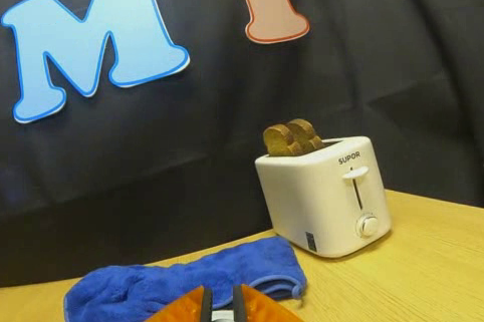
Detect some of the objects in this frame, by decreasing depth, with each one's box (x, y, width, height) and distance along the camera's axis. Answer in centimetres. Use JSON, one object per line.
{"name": "brown oval object", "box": [263, 124, 38, 32], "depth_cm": 47.0}
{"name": "brown oval object", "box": [285, 118, 38, 34], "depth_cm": 45.8}
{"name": "white toaster", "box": [255, 136, 137, 122], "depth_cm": 36.6}

